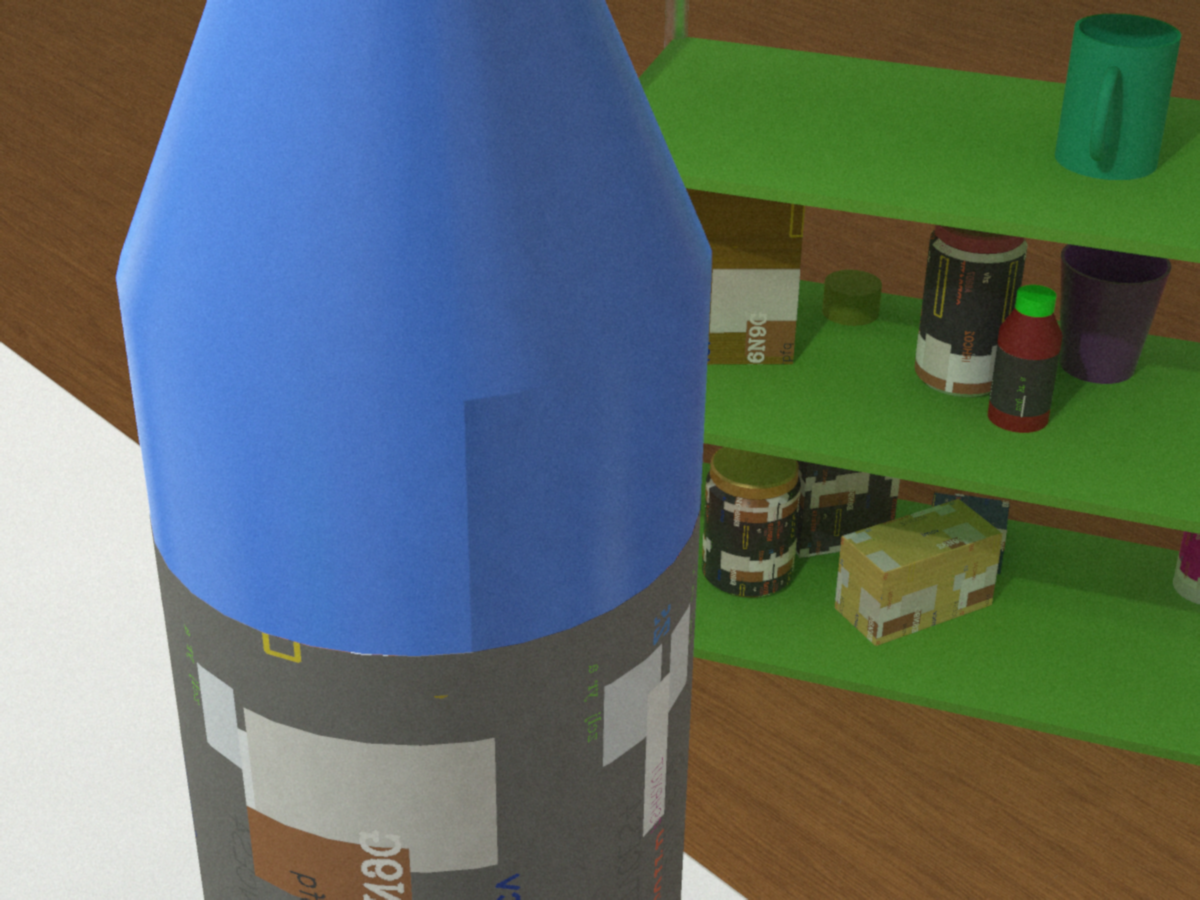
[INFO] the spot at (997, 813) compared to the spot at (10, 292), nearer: the spot at (997, 813)
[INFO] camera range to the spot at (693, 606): 0.26 metres
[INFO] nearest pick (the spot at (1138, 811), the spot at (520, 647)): the spot at (520, 647)
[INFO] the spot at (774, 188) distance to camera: 1.35 metres
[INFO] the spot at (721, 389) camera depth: 1.53 metres
